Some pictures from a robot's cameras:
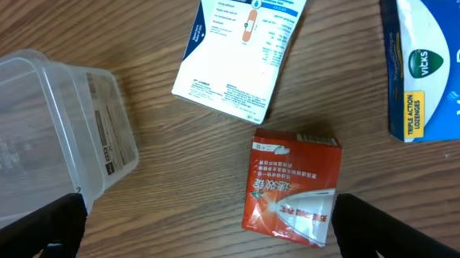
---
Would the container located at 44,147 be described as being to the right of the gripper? no
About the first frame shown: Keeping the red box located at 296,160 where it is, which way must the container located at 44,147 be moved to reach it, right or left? right
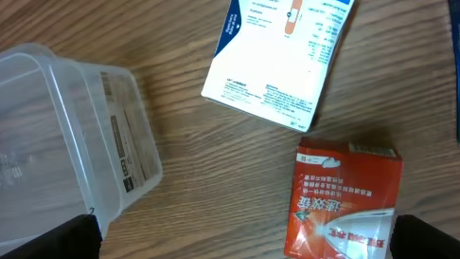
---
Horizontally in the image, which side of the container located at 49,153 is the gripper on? right
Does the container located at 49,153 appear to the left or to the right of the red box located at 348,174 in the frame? left
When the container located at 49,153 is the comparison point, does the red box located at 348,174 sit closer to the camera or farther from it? closer
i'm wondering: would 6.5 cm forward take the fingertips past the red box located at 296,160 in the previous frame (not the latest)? no
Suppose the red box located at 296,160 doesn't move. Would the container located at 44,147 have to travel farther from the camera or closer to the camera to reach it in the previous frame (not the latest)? closer
